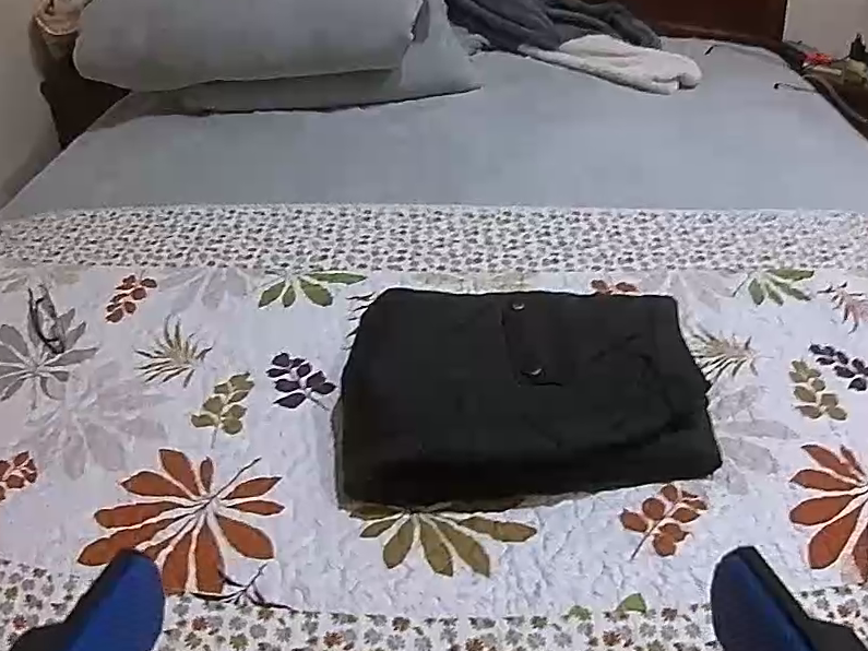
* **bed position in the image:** (435, 146)
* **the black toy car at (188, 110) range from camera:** Not visible.
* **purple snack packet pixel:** No purple snack packet in this image.
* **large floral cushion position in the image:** No large floral cushion visible.
